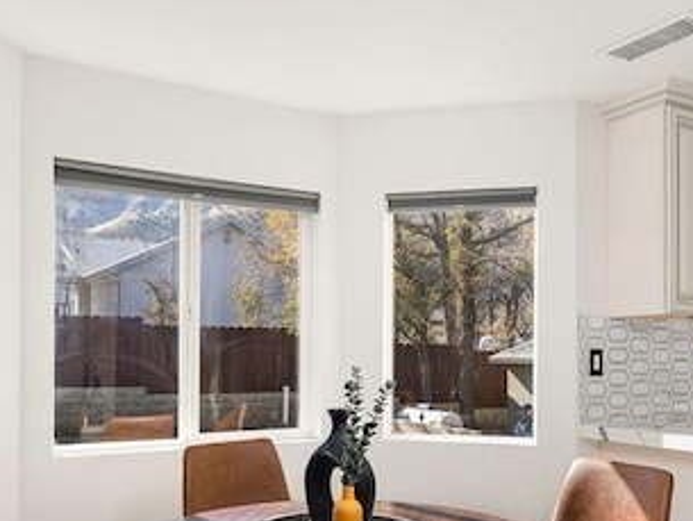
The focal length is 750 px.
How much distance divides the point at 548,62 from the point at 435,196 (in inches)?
31.6

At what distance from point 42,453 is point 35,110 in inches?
54.6

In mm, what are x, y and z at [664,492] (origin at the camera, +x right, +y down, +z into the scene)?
(1019, 743, 2309)

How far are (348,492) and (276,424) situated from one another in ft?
5.90

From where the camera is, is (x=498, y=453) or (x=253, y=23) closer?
(x=253, y=23)

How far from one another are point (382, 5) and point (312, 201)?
1.24 meters

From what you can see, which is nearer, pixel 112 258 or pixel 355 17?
pixel 355 17

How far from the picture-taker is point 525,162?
3581 millimetres

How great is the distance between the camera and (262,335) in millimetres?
3633

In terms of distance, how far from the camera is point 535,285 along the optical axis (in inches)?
140

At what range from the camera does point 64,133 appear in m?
3.17

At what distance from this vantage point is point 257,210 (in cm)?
370

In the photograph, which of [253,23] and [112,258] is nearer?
[253,23]

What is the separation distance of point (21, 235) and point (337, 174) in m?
1.50

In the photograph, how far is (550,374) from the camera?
11.2 feet

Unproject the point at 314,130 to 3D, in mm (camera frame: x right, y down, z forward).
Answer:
(-154, -619, 3756)

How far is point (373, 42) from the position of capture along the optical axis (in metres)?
2.94

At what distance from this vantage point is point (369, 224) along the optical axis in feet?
12.1

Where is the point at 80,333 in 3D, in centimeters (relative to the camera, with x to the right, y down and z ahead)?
(-113, 32, 318)

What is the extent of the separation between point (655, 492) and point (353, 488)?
1085 mm

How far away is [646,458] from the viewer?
10.5 ft
